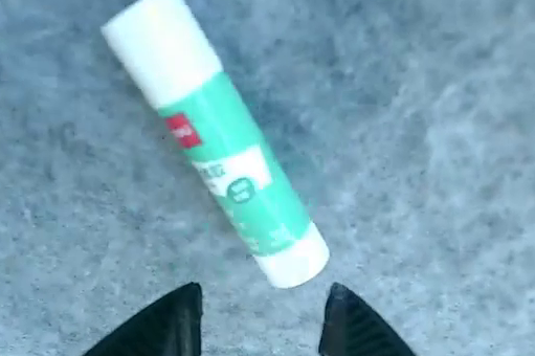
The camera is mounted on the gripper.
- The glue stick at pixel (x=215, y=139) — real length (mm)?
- 85 mm.
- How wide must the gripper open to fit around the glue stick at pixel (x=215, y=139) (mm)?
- 19 mm.
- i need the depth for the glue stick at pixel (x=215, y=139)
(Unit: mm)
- 115 mm.
